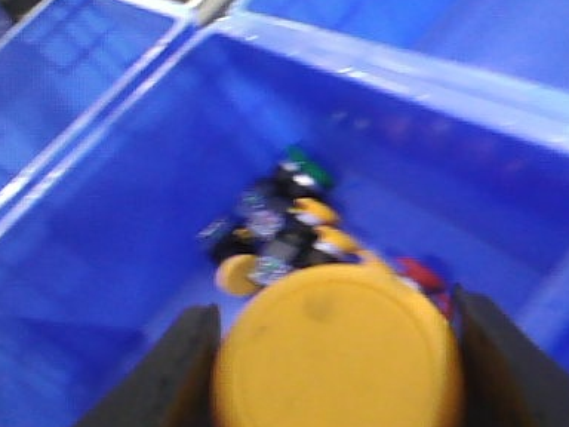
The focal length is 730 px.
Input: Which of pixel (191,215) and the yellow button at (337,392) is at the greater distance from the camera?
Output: Pixel (191,215)
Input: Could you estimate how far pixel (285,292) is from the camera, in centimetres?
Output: 11.5 cm
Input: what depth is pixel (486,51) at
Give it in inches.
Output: 24.7 in
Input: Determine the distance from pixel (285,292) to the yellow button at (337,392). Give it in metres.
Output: 0.017 m
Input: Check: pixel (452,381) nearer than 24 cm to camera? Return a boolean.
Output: True
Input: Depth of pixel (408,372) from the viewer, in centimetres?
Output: 10.7 cm
